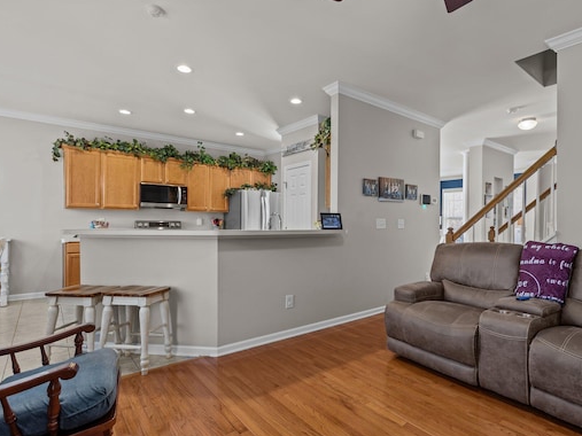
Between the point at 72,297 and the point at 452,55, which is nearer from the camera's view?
the point at 72,297

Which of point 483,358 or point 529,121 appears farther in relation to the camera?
point 529,121

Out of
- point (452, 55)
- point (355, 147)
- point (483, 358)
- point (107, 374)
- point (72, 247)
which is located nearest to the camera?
point (107, 374)

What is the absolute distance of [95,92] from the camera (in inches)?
168

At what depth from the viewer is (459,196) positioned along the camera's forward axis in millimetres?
9367

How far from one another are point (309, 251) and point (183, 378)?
166 cm

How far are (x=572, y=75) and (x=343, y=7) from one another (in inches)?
81.8

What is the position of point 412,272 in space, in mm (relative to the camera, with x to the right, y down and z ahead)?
(1761, 787, 4613)

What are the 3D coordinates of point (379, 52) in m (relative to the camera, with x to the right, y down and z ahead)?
(0.83, -1.53, 3.06)

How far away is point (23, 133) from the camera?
517 cm

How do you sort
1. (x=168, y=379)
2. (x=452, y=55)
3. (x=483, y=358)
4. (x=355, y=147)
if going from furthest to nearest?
(x=355, y=147) → (x=452, y=55) → (x=168, y=379) → (x=483, y=358)

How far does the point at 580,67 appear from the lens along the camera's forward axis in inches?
106

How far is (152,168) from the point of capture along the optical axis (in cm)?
591

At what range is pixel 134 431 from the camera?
1887mm

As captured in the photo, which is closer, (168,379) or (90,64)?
(168,379)

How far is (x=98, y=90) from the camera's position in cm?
419

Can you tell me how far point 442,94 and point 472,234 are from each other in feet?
6.19

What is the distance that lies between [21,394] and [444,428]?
2006 millimetres

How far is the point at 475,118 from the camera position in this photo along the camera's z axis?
485 cm

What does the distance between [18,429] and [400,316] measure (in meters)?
2.33

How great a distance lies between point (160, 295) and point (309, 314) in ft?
5.03

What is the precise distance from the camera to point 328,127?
435cm

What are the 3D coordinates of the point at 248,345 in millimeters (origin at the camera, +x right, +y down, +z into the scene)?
(-385, 1198, 3092)
